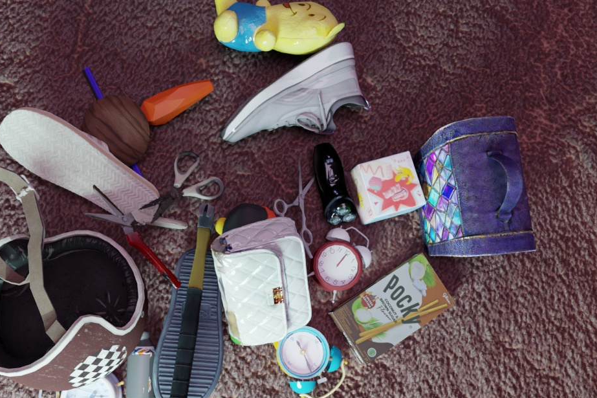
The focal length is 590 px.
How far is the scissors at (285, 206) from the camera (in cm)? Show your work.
Edges: (298, 159), (312, 258)
Physical size parallel to the image plane ≈ 16.4 cm
Size in pixels = √((312 − 298)² + (258 − 159)²) = 100 px
Depth = focal length × physical size / size in pixels = 590 × 16.4 / 100 = 96.8 cm
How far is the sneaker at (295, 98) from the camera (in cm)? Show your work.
Edges: (222, 139), (354, 54)
Physical size parallel to the image plane ≈ 26.2 cm
Size in pixels = √((354 − 222)² + (139 − 54)²) = 157 px
Depth = focal length × physical size / size in pixels = 590 × 26.2 / 157 = 98.5 cm
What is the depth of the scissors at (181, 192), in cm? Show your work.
Edges: (139, 210), (197, 155)
Physical size parallel to the image plane ≈ 12.9 cm
Size in pixels = √((197 − 139)² + (210 − 155)²) = 80 px
Depth = focal length × physical size / size in pixels = 590 × 12.9 / 80 = 95.1 cm
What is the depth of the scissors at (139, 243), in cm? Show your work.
Edges: (87, 213), (178, 288)
Physical size parallel to the image plane ≈ 18.1 cm
Size in pixels = √((178 − 87)² + (288 − 213)²) = 118 px
Depth = focal length × physical size / size in pixels = 590 × 18.1 / 118 = 90.5 cm
